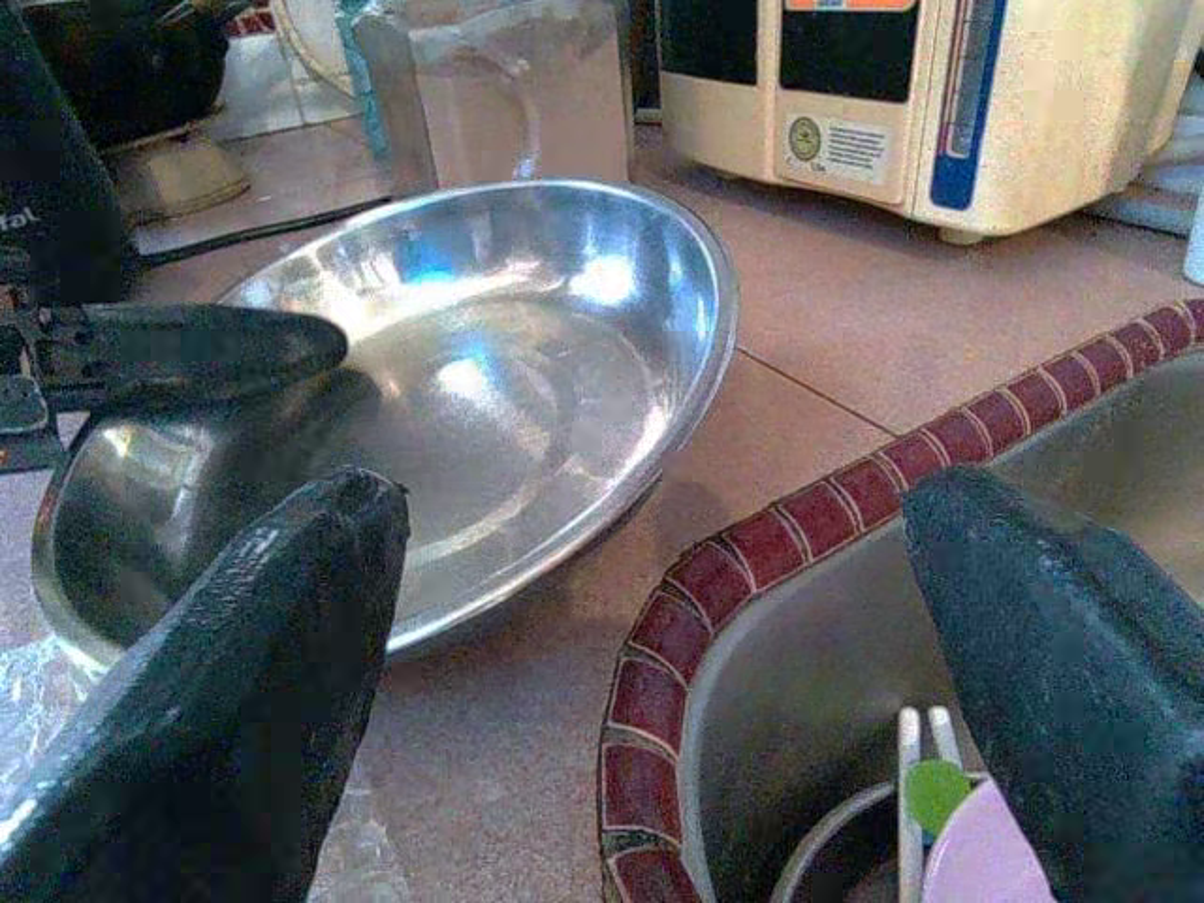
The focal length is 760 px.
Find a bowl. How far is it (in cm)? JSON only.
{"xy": [471, 384], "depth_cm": 23.8}
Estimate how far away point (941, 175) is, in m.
0.297
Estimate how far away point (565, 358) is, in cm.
23.3
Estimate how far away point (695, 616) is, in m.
0.181
